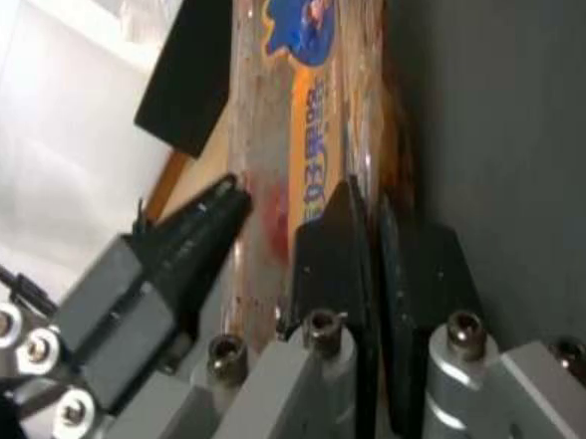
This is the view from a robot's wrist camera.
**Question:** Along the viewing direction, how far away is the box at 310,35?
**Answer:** approx. 17.5 centimetres

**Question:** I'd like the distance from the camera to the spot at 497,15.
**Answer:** approx. 15.2 centimetres

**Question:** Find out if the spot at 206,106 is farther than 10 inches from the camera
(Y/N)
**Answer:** Y

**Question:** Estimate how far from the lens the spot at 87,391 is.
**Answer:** approx. 13.9 centimetres

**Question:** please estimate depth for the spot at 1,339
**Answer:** approx. 14.1 centimetres

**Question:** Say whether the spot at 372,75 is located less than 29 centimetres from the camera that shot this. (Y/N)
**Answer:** Y

